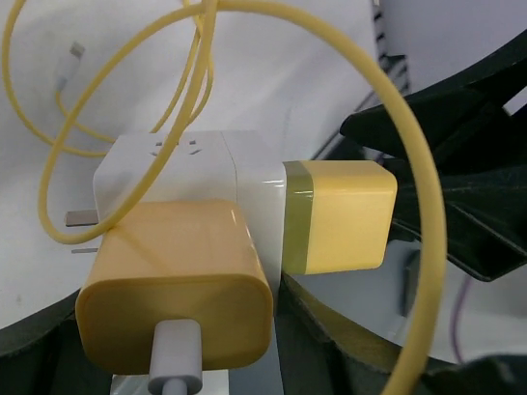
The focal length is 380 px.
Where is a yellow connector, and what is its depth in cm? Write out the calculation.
Location: (339, 208)
Endpoints: (338, 270), (341, 161)
Span in the image = sqrt((341 - 338)**2 + (270 - 161)**2) = 109 px
Physical span ~ 4.2 cm
Distance from the camera = focal length * physical span / span in the image = 380 * 4.2 / 109 = 14.6 cm
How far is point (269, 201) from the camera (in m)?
0.121
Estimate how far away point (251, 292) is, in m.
0.087
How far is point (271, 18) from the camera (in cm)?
36.6
